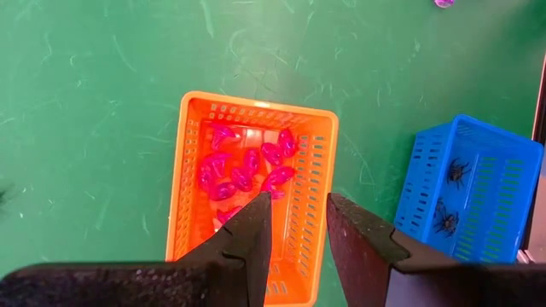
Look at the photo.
Before approaching the orange perforated plastic tray at (260, 118), the arm must first move 0.9 in to the left and 0.4 in up.
The arm's lateral step to align the jaws with the black spider at (455, 171) is 7.4 in to the right.
